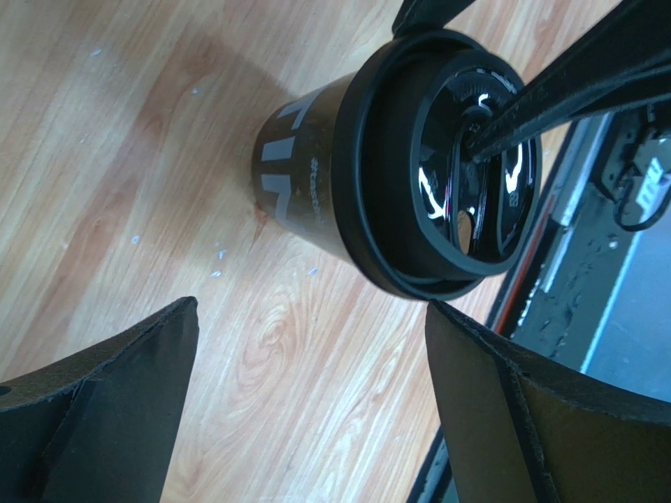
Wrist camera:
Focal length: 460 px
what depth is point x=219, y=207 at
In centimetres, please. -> ~21.0 cm
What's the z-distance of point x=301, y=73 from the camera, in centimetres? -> ~22.3 cm
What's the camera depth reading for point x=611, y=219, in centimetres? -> ~41.6 cm
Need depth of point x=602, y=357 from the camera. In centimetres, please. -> ~45.1 cm
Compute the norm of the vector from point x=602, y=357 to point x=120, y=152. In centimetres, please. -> ~46.3 cm
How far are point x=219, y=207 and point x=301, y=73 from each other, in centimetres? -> ~7.8 cm
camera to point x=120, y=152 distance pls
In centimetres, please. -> ~18.1 cm
